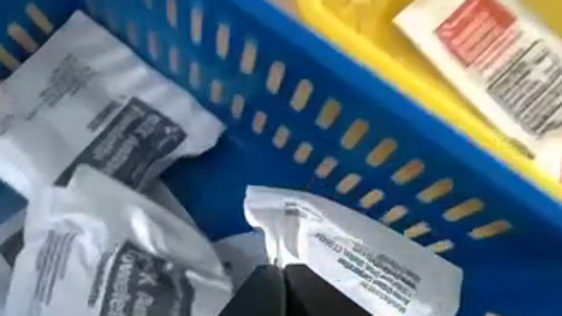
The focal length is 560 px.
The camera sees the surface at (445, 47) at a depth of 6.6 in.
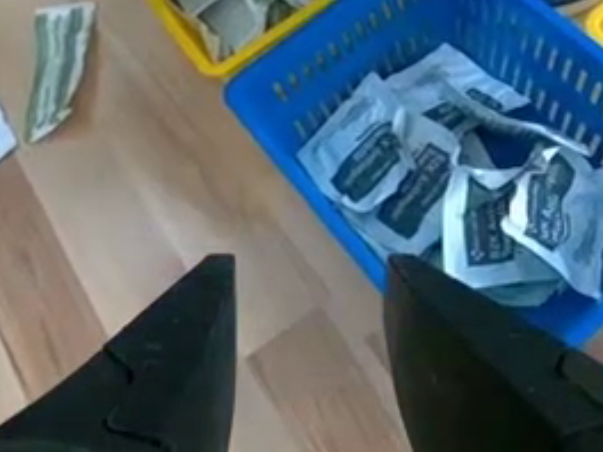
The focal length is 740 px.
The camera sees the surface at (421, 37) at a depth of 12.7 in.
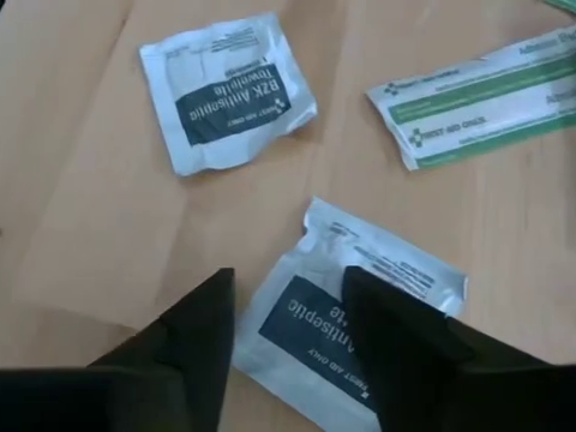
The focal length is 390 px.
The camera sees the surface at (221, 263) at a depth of 3.9 in.
